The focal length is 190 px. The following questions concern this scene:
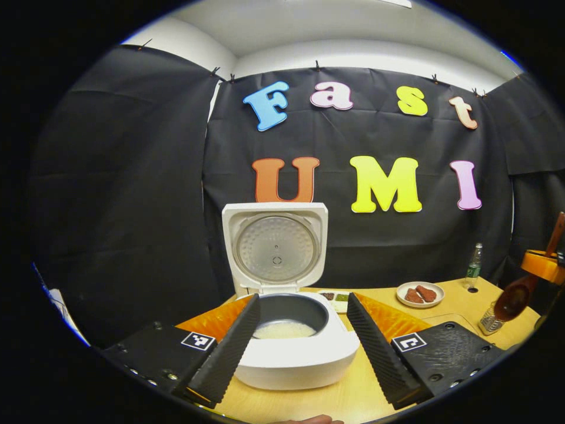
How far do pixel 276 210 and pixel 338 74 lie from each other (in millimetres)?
978

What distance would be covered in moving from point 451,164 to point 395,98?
46.6 centimetres

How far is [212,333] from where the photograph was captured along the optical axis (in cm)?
8.1

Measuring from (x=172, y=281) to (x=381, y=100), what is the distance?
53.26 inches

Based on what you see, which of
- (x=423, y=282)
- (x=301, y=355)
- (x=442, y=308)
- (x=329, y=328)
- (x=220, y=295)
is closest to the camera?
(x=301, y=355)

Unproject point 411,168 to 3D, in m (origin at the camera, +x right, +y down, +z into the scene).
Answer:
(0.554, -0.226, 0.662)

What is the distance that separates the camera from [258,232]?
1.255ft

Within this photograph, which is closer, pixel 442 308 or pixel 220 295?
pixel 442 308

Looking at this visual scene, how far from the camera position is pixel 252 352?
171mm

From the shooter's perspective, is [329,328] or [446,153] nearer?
[329,328]

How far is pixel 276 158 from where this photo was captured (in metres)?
0.818

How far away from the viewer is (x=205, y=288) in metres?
0.785

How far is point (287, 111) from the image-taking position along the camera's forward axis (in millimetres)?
804

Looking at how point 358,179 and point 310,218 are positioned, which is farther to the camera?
point 358,179

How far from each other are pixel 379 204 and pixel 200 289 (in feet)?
3.032

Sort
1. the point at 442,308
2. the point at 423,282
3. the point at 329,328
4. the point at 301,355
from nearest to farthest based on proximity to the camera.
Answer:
the point at 301,355 → the point at 329,328 → the point at 442,308 → the point at 423,282

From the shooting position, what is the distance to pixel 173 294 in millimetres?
647

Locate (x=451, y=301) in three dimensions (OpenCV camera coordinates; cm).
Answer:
(55.0, 34.7, 36.2)

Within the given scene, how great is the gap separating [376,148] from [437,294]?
2.401 feet

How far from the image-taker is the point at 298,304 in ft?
1.253

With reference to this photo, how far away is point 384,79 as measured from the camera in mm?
646

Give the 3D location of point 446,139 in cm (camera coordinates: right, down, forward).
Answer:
(74.8, -40.3, 56.5)

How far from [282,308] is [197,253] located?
0.557m
